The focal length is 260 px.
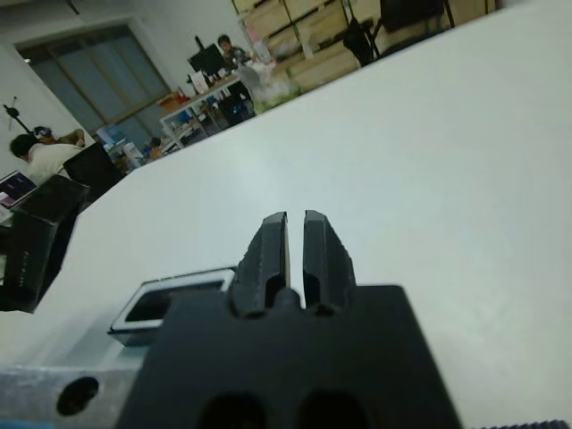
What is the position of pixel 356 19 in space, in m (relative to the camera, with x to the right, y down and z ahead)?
(0.518, -1.792, 2.242)

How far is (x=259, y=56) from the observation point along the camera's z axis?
287.8 centimetres

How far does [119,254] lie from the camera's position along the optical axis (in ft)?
1.23

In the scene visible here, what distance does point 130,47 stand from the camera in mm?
4650

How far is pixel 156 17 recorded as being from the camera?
4.10 metres

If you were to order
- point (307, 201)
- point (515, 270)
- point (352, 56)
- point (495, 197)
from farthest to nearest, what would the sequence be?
point (352, 56)
point (307, 201)
point (495, 197)
point (515, 270)

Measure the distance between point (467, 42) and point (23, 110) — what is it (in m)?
4.90

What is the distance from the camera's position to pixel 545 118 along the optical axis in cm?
19.5

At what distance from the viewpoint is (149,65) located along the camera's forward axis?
192.74 inches

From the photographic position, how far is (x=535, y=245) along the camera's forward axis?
0.431ft

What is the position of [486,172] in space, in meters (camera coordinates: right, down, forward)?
(0.132, -0.039, 0.182)

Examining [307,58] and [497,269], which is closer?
[497,269]

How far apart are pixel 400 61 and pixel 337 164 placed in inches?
12.85

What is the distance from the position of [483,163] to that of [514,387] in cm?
15.2

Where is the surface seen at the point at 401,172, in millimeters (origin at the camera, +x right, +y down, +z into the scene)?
(90, -48, 225)

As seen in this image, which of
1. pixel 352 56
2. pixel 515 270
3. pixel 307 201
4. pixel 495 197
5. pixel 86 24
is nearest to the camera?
pixel 515 270

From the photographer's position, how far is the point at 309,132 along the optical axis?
1.322 ft

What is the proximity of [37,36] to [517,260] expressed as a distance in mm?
5733

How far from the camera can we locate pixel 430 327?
126 millimetres

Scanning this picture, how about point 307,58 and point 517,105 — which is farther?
point 307,58

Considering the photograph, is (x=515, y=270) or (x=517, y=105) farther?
(x=517, y=105)

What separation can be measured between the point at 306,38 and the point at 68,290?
9.875ft

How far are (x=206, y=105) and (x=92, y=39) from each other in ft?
7.15
